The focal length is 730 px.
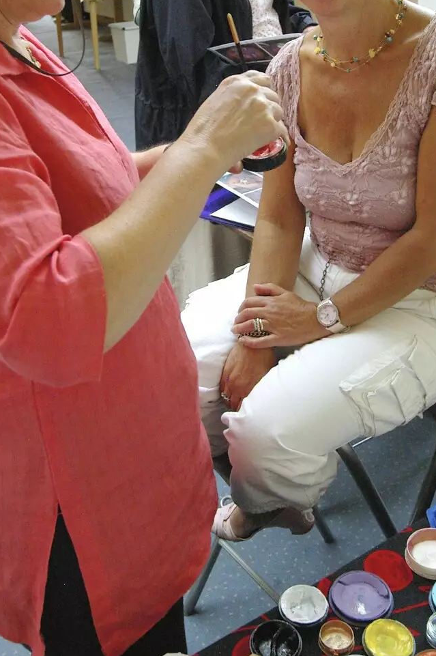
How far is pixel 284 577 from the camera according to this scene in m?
1.72

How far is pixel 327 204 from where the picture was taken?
1.44m

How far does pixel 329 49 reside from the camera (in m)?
1.41

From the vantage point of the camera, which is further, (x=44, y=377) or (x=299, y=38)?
(x=299, y=38)

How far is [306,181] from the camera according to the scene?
1.46m

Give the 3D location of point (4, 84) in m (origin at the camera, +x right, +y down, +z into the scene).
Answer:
(-0.20, -0.23, 0.68)

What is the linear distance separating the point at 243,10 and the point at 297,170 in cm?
85

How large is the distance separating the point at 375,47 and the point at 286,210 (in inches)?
15.1

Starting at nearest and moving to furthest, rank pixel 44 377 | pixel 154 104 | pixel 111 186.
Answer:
pixel 44 377 → pixel 111 186 → pixel 154 104

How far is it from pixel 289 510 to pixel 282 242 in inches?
21.4

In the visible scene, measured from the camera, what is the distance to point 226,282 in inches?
65.8

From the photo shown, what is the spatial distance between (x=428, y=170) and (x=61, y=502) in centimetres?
85

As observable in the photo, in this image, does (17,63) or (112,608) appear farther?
(112,608)

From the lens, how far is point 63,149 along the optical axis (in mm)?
738

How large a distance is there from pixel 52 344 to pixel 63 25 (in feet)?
22.4

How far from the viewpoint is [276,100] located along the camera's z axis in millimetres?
862

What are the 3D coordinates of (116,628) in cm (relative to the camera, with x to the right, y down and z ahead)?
(-13, 37, 96)

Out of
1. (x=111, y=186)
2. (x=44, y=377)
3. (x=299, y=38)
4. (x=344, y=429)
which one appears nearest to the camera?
(x=44, y=377)

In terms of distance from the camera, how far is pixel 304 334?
4.72 ft

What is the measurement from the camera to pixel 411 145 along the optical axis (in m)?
1.31

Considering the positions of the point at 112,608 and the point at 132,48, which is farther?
the point at 132,48

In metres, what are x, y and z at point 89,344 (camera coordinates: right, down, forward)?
(-0.11, 0.01, 0.64)

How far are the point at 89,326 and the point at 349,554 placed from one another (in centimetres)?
130
